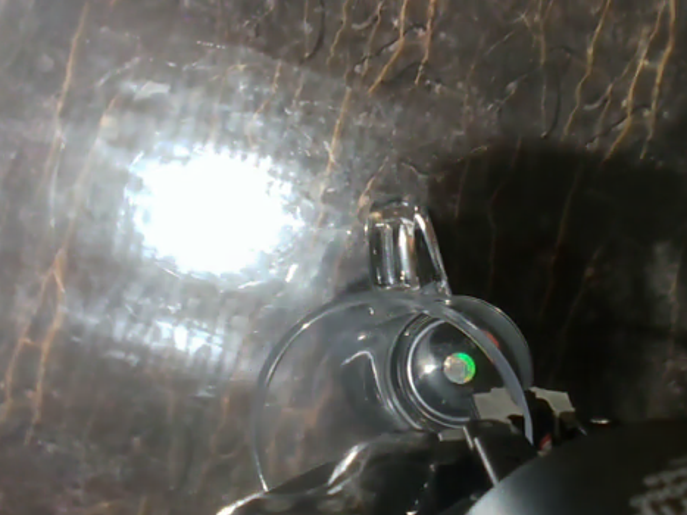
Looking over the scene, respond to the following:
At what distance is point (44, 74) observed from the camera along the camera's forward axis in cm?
37.6

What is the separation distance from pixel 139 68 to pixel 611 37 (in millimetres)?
276

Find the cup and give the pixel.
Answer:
(408, 370)

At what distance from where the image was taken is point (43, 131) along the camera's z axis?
14.86 inches

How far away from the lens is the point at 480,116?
0.392 m

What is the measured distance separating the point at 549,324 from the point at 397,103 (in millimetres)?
162

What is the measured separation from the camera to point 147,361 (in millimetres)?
386

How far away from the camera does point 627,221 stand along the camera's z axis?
0.401 meters

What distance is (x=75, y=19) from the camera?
376 mm

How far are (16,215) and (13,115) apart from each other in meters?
0.053

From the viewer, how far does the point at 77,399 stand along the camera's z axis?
38.4cm

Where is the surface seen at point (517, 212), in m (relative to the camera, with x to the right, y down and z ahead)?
(0.105, -0.027, 0.396)

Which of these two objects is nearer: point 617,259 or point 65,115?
point 65,115

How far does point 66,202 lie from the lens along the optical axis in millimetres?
380

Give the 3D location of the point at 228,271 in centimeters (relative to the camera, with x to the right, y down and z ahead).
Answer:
(-6.5, 0.8, 38.6)

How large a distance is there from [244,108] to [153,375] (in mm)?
159
